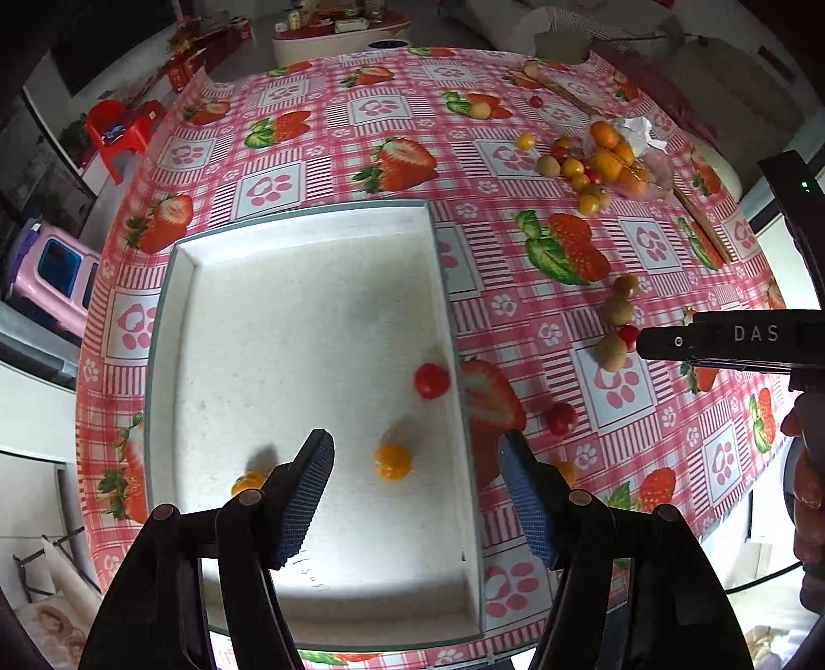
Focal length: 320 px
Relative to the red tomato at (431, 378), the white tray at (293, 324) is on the left in the image.
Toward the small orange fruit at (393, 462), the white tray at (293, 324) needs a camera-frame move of 7.2 centimeters to the right, 8.0 centimeters down and 4.1 centimeters back.
